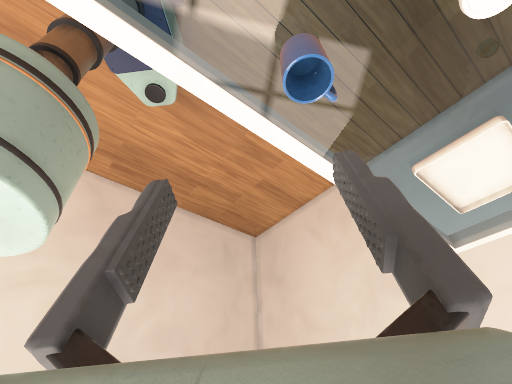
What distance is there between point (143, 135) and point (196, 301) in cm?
127.7

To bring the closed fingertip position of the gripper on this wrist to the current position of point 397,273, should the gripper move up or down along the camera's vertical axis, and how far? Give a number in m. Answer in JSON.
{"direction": "down", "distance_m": 0.030}

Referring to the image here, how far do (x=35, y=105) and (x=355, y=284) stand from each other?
5.874ft

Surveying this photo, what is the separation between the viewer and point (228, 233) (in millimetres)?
2641

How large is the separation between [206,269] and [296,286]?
0.754 metres

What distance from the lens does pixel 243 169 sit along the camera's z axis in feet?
6.842

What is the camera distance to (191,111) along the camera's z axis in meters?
1.689

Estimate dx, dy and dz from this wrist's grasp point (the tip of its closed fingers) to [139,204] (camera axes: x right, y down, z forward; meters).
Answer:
(-0.047, 0.012, -0.020)

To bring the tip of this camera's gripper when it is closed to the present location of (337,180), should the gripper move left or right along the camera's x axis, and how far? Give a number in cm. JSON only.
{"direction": "right", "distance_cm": 4.1}

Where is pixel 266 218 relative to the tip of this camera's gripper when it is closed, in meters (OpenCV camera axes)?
(0.103, 0.261, 2.459)

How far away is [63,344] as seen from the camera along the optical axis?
0.065 m

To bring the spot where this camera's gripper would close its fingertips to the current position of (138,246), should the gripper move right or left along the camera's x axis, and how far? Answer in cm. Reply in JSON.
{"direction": "left", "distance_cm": 4.0}

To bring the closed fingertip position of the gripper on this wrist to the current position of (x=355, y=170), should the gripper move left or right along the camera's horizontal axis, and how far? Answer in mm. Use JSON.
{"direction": "right", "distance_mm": 42}

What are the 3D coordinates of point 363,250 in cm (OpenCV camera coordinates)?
(71.1, 38.7, 178.5)

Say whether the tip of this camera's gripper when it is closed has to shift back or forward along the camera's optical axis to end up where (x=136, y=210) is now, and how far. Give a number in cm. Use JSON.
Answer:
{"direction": "back", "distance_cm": 2.5}

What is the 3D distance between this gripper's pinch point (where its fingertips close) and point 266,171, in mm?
1981

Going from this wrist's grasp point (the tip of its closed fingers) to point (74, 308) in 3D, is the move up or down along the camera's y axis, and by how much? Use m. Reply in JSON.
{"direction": "down", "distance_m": 0.037}

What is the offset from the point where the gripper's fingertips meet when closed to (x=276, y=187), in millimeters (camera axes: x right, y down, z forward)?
(173, -31, 2120)

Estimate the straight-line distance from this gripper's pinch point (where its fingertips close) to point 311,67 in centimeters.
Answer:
36.3

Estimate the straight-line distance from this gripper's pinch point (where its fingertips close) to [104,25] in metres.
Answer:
0.396
